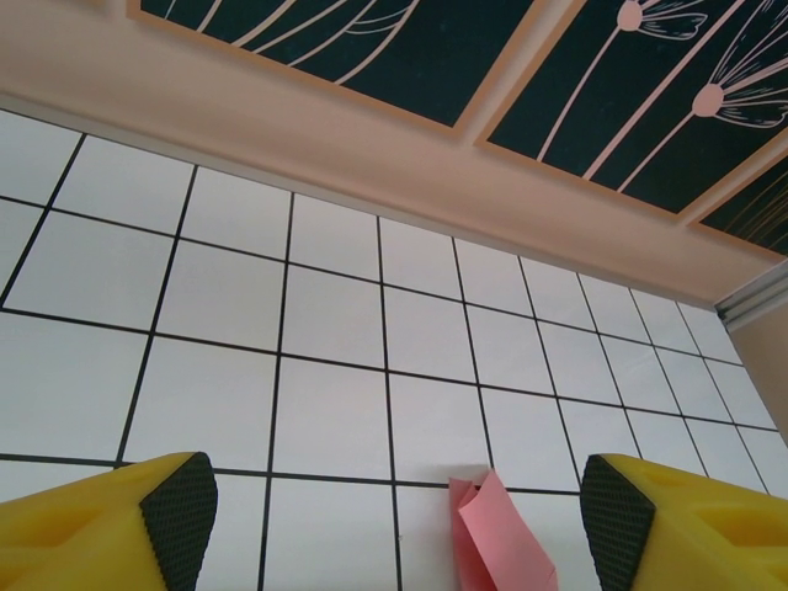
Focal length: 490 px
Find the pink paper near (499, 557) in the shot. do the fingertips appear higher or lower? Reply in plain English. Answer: The fingertips are higher in the shot.
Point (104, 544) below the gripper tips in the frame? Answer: Yes.
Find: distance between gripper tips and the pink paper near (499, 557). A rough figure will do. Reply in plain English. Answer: My estimate: 14 inches.
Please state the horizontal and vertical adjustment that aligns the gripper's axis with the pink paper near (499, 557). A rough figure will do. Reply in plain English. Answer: You'd move 3 inches right and 11 inches down.
